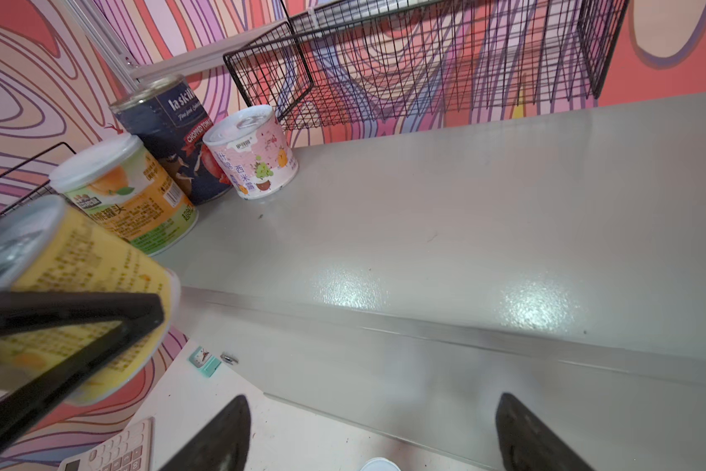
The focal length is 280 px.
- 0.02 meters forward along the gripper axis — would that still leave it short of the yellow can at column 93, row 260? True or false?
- True
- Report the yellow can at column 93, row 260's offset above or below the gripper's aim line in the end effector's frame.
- Up: 2.7 centimeters
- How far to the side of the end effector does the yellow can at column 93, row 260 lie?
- Left: 12.0 centimeters
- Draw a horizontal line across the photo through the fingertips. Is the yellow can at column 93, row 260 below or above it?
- Above
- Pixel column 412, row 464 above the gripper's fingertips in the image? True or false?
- False
